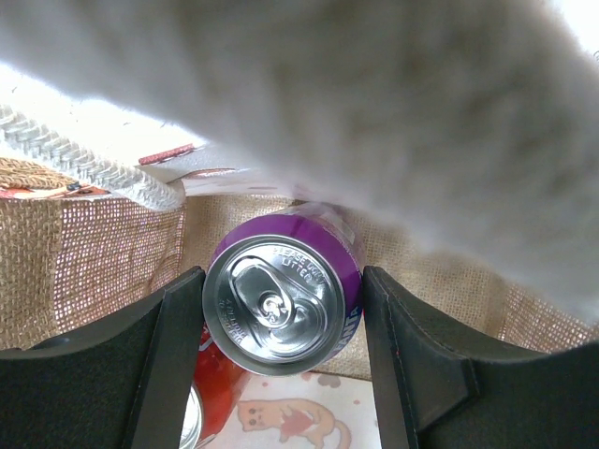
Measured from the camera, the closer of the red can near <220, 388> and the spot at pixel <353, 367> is the red can near <220, 388>.
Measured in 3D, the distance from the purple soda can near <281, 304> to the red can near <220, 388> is 0.06 m.
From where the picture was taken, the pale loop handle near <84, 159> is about 0.08 m away.
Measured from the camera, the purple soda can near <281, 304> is 0.12 m away.
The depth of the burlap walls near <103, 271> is 0.16 m.
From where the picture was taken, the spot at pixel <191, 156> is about 0.10 m away.
